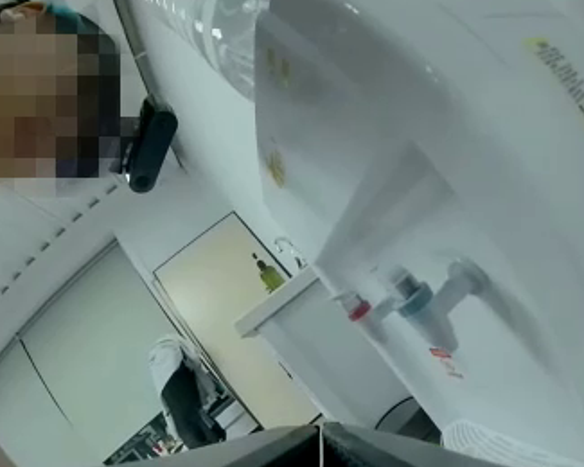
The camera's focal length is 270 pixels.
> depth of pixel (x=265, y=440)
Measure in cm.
Approx. 7.4 cm.
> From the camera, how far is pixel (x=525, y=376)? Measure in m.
Approx. 0.137 m.
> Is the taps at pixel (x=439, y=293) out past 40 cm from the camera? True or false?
False.
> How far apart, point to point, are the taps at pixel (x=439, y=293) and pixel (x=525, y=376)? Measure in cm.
Approx. 10.5 cm.
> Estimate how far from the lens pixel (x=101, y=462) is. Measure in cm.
Approx. 174.0 cm.
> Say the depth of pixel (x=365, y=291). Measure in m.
Approx. 0.287 m.
